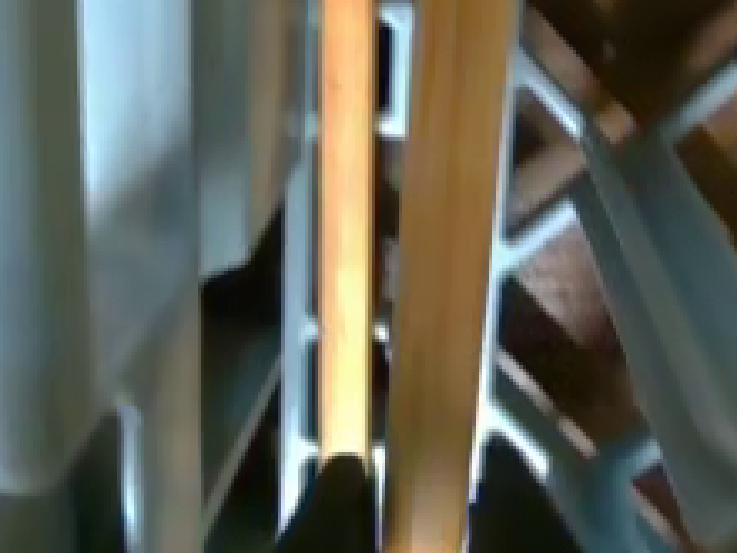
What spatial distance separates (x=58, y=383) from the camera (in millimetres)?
76

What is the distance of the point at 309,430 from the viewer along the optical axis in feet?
0.56

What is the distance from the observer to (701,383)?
8.8cm

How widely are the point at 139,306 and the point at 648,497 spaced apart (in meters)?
0.12

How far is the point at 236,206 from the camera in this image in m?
0.11

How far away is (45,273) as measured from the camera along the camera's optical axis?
72mm

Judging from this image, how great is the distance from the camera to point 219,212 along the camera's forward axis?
11.2cm

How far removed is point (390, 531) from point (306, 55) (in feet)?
0.24

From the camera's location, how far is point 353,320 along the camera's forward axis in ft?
0.52

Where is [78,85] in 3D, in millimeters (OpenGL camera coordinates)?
(-20, 13, -74)

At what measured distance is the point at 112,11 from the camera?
0.298 feet

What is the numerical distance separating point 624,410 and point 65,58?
131 mm

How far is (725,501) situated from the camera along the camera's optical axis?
3.18 inches

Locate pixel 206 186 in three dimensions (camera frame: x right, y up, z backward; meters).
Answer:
(-0.016, 0.009, -0.109)

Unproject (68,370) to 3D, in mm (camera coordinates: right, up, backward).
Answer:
(-21, -6, -77)
